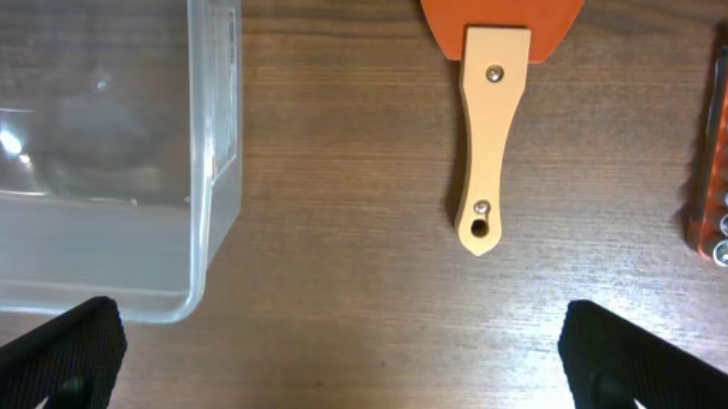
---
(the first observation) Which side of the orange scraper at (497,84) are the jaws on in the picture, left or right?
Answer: Left.
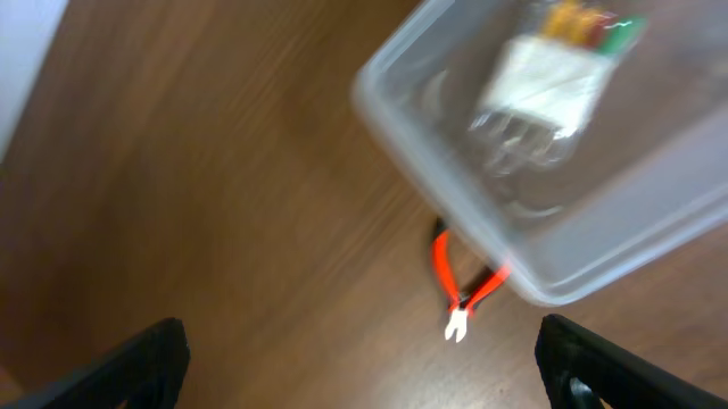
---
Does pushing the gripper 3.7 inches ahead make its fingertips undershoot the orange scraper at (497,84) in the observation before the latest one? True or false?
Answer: True.
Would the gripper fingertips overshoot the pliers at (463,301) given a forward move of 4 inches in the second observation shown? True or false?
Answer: False.
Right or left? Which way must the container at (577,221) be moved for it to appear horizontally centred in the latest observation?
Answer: Left.
